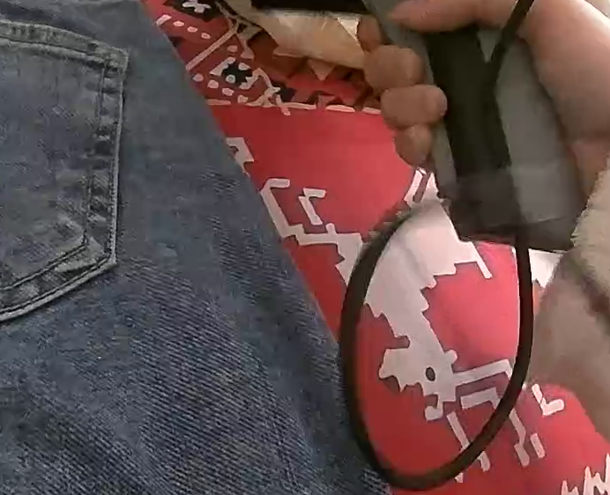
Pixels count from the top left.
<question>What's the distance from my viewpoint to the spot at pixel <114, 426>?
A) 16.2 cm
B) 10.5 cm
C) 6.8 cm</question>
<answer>A</answer>
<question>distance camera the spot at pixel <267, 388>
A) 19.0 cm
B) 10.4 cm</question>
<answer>A</answer>
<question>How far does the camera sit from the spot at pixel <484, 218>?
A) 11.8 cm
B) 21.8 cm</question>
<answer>B</answer>
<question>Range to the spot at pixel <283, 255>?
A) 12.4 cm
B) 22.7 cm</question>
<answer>B</answer>
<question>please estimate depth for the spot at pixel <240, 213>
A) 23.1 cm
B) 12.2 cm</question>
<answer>A</answer>
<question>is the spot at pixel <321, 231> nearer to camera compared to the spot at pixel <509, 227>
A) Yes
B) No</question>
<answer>B</answer>
